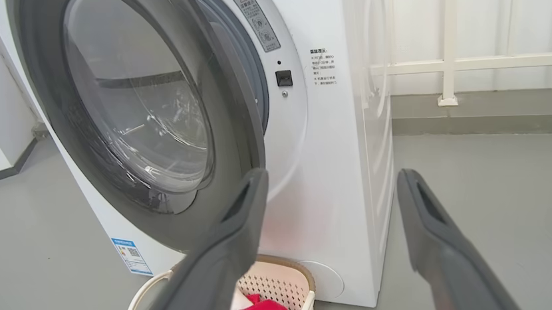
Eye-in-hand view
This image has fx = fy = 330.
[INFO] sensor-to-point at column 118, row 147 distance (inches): 23.9
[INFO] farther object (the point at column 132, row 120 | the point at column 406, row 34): point at column 406, row 34
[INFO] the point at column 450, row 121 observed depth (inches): 42.2
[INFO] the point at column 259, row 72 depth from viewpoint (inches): 17.8
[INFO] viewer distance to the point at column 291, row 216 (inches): 21.1
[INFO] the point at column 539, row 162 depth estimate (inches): 33.2
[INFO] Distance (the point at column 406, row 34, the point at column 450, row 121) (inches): 14.2
